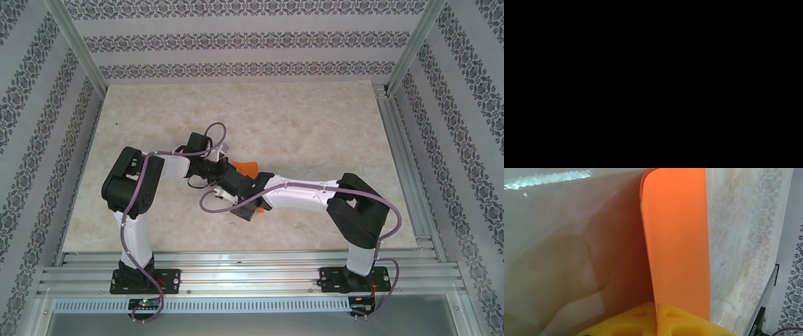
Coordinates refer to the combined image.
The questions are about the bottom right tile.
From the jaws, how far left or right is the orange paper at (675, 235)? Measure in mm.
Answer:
9 millimetres to the right
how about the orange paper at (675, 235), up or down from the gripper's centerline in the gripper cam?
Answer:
up
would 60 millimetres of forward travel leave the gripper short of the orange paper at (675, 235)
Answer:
no
